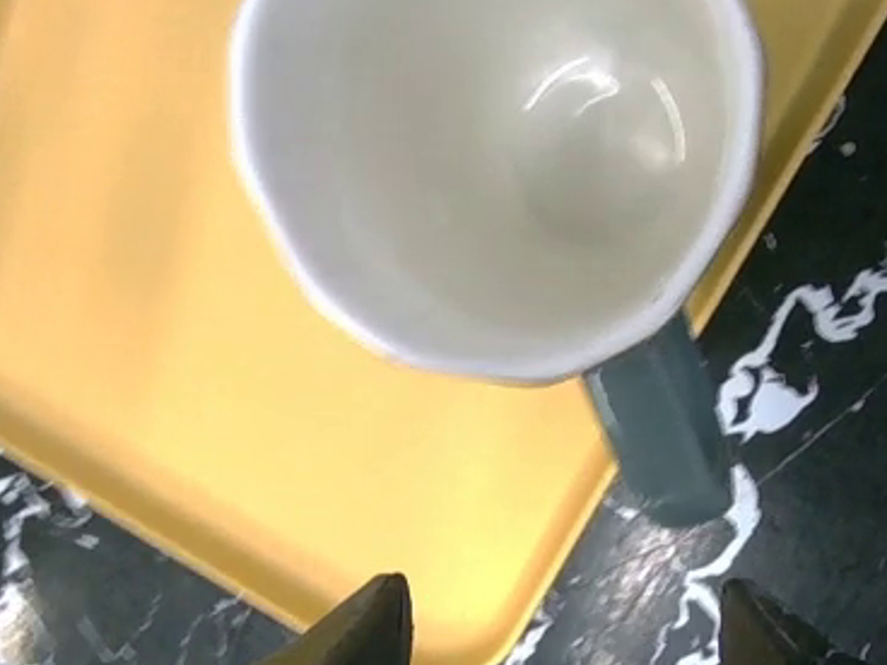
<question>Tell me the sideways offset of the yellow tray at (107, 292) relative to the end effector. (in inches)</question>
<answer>The lateral move that lines the hand up with the yellow tray at (107, 292) is 5.5 in to the left.</answer>
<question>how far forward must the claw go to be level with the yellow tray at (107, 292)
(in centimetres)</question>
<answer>In the pointing direction, the distance still to close between the jaws and the yellow tray at (107, 292) is 14.3 cm.</answer>
